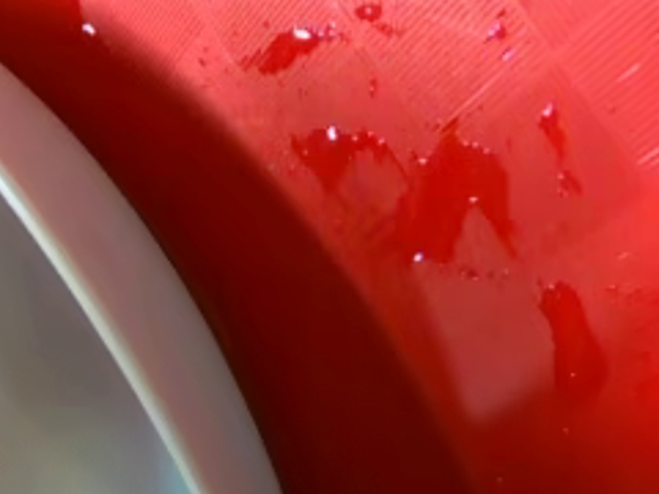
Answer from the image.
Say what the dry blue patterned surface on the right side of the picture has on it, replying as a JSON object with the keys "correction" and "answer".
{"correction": "The surface on the right is red and looks wet, not dry and blue.", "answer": "Shiny, wet-looking red patches"}
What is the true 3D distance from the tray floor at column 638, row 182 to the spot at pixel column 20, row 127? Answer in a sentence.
The distance is about 6.4 centimeters.
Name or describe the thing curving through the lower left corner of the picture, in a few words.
A pale, curved rim
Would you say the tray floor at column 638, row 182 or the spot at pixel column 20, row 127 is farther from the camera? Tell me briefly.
Probably the spot at pixel column 20, row 127.
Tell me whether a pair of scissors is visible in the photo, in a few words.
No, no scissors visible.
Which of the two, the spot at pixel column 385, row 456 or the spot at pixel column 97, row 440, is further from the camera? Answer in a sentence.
The spot at pixel column 97, row 440 is the more distant one.
